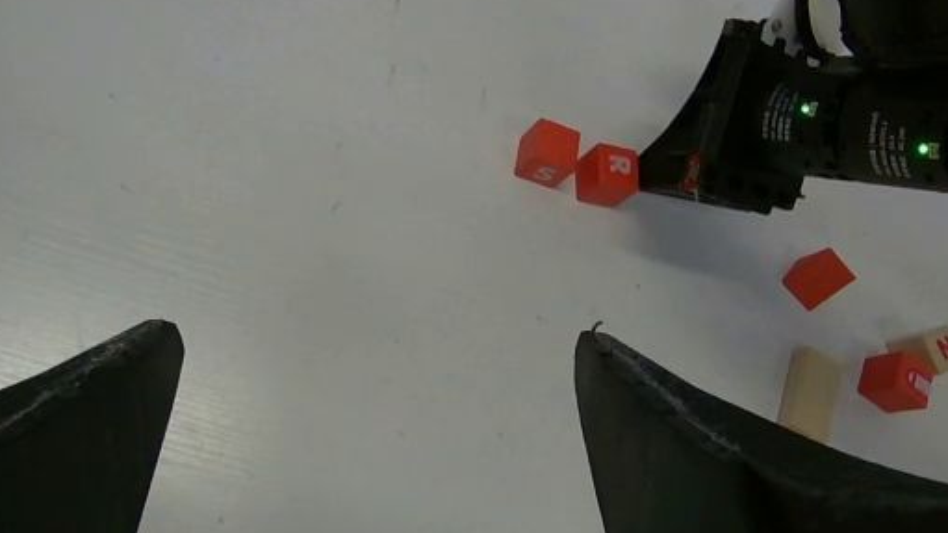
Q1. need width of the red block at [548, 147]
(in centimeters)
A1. ~3.8cm

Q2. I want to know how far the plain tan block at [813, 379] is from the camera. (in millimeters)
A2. ~483mm

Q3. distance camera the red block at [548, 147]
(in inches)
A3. ~17.7in

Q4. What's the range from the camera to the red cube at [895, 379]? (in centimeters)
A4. ~48.6cm

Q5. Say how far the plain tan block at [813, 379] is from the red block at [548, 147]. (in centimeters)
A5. ~24.0cm

